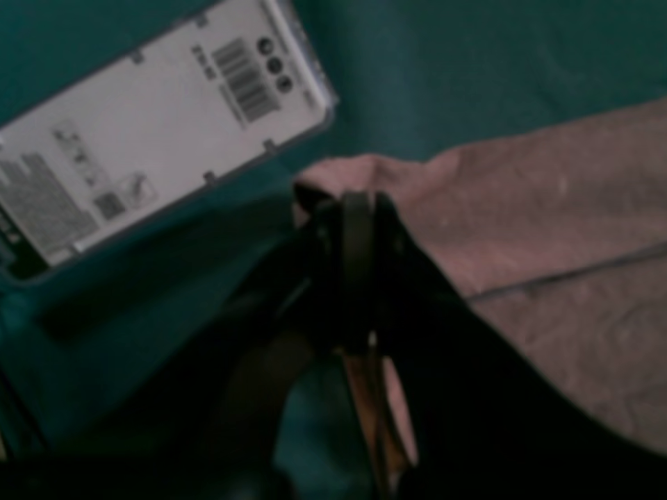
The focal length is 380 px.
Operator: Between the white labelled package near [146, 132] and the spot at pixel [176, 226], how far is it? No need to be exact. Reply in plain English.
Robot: Taking depth into account, the spot at pixel [176, 226] and the white labelled package near [146, 132] are 37mm apart.
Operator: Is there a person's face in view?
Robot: No, there's no face in the photo.
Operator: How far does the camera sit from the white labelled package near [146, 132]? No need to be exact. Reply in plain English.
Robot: The estimated depth of the white labelled package near [146, 132] from the camera is 117mm.
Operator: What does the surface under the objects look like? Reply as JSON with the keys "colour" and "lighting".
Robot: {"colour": "dark teal", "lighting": "dim"}
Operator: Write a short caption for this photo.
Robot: Dark gripper over a pinkish-brown cloth
